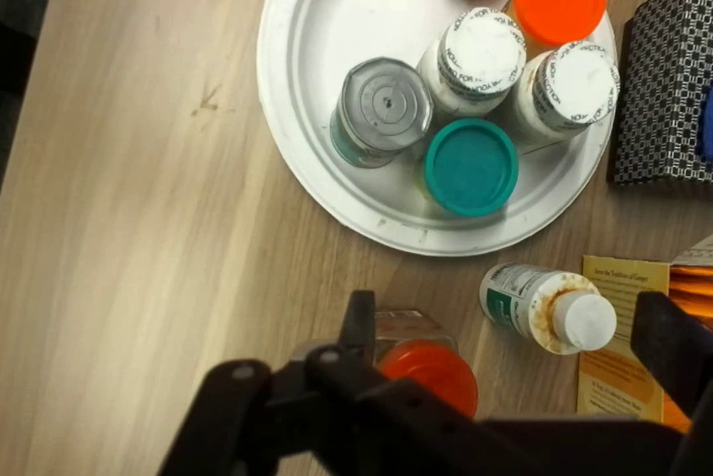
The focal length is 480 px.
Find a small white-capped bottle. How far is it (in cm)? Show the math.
Position in the image: (539, 307)
Opposite edges: (531, 338), (567, 272)
Apparent size = sqrt((567 - 531)^2 + (338 - 272)^2) = 75 px
Physical size ≈ 3.7 cm
Depth = focal length * physical size / apparent size = 480 * 3.7 / 75 = 23.7 cm
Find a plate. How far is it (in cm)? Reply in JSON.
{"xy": [307, 159], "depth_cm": 26.9}
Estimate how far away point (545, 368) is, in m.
0.321
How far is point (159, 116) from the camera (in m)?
0.271
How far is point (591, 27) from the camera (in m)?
0.260
